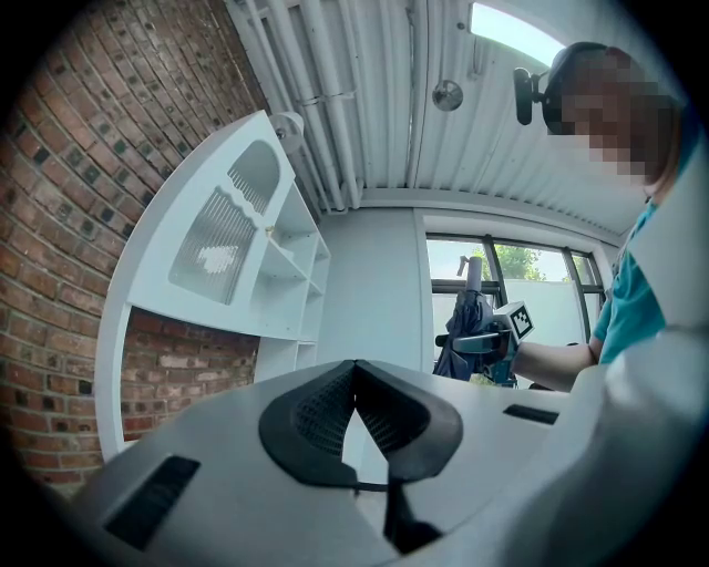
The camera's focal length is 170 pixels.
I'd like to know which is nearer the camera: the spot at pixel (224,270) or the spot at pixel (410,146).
The spot at pixel (224,270).

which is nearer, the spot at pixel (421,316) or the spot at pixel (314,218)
The spot at pixel (421,316).

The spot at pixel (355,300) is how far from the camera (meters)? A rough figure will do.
1.4 m.

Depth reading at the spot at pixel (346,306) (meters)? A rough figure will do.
1.4 m.

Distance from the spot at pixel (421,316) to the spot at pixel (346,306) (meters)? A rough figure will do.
0.6 m.

